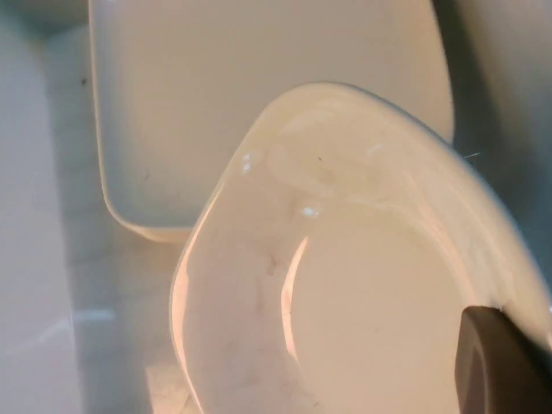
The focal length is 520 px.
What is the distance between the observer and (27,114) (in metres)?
0.42

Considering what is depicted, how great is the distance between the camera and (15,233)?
0.37m

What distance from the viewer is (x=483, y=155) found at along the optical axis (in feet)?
1.13

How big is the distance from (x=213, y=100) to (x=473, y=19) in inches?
6.81

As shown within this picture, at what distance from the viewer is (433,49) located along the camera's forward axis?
31.2 cm

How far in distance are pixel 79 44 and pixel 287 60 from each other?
0.22 m

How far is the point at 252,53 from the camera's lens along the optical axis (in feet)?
1.15

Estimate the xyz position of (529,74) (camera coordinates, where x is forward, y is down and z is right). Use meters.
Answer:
(0.271, -0.071, 0.135)

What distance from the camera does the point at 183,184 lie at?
1.105 ft

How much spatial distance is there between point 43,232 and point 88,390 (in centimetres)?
11.9

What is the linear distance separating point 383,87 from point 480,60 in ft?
0.21

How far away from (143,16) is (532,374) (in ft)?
1.17

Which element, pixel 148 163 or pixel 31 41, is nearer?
pixel 148 163

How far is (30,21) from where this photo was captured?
1.478 feet

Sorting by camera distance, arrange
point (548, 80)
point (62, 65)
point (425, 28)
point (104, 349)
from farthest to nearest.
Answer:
point (62, 65) → point (104, 349) → point (425, 28) → point (548, 80)

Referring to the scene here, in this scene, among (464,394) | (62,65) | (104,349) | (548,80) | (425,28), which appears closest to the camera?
(464,394)

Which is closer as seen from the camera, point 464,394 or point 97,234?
point 464,394

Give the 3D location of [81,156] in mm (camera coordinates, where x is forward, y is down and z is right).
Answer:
(435, -41, -156)

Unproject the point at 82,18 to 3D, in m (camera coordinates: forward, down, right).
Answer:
(0.464, -0.162, -0.166)

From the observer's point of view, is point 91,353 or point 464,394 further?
point 91,353

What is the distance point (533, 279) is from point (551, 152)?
20.8 cm

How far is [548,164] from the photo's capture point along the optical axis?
280 millimetres

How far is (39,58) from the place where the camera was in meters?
0.46
